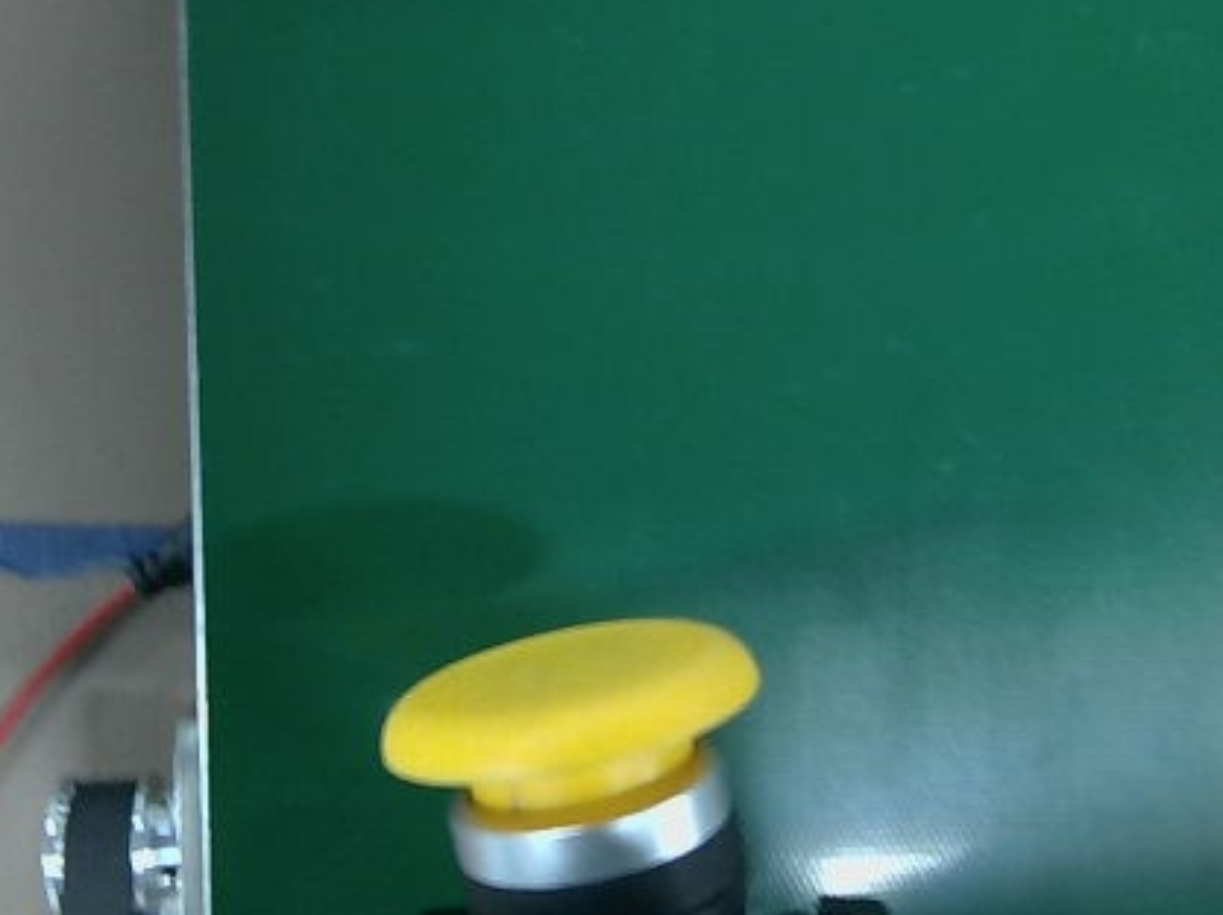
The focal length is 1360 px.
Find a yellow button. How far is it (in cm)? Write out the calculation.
Location: (570, 717)
Edge pixels: (388, 764), (758, 672)
Size in the image = √((758 − 388)² + (764 − 672)²) = 381 px
True size ≈ 4.0 cm
Depth = focal length × true size / size in the image = 1360 × 4.0 / 381 = 14.3 cm
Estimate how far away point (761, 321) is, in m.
0.171
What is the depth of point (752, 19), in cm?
17.3
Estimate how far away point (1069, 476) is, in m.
0.178
